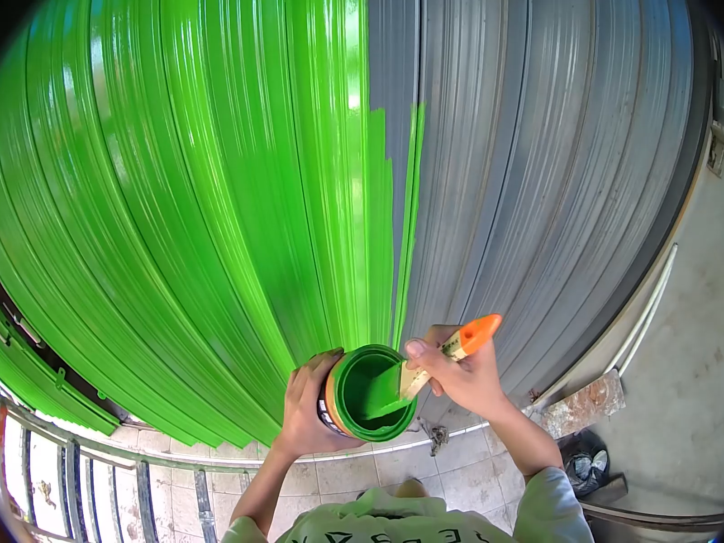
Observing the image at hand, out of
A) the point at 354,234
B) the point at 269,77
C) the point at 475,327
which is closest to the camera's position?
the point at 475,327

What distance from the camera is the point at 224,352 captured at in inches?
21.76

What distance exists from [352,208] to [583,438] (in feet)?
5.839

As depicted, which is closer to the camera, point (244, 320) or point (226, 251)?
point (226, 251)

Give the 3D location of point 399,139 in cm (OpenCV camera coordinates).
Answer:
(4.9, -17.8, 34.3)

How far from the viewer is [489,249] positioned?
1.733 ft

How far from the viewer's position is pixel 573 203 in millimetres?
450

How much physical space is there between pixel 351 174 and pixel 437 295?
30.8cm

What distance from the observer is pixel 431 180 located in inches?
15.85

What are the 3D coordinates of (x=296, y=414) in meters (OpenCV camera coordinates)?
(-0.076, 0.161, 0.281)

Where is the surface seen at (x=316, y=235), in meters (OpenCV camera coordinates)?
(-0.073, -0.058, 0.448)

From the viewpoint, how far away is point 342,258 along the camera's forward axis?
45.0 centimetres

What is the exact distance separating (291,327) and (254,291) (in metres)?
0.104

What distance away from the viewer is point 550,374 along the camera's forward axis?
1.115 metres

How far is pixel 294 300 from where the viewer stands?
0.496m

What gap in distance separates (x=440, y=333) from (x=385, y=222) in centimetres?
22.6

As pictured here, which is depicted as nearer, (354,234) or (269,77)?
(269,77)

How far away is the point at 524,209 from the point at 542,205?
38 millimetres

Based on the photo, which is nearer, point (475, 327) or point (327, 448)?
point (475, 327)

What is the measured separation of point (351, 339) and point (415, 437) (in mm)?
933

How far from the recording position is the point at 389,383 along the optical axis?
25.9 centimetres

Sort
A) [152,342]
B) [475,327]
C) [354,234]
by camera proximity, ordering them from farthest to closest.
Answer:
1. [152,342]
2. [354,234]
3. [475,327]

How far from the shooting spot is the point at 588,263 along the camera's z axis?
585 millimetres
